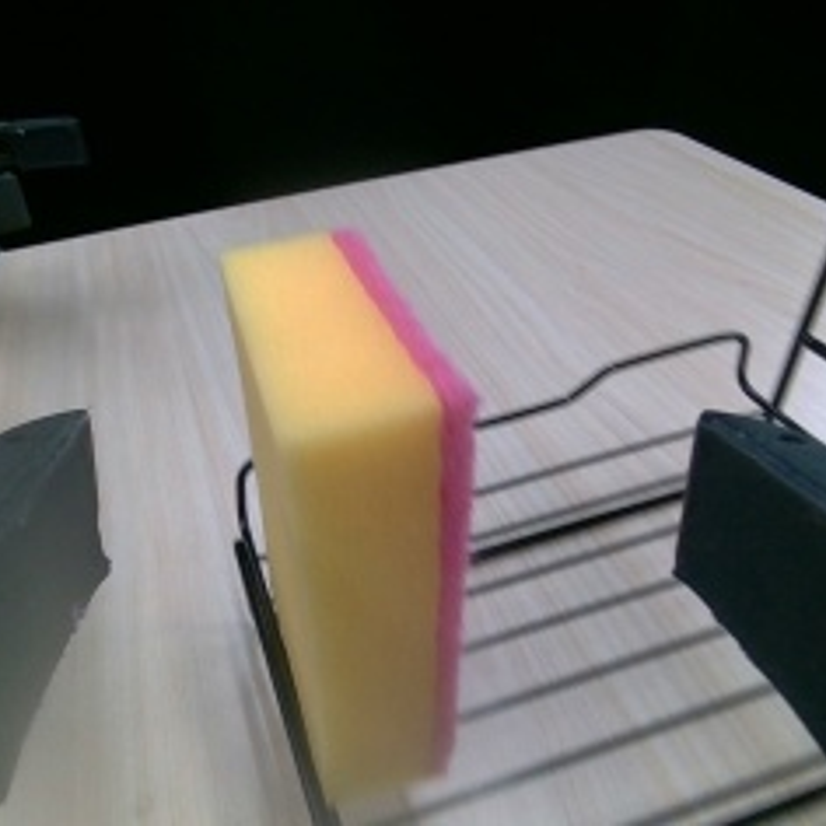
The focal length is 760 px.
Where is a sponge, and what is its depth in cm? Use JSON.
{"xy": [351, 495], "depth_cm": 11.7}
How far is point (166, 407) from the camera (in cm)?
35.9
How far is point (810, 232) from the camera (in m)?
0.435
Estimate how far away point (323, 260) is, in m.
0.153
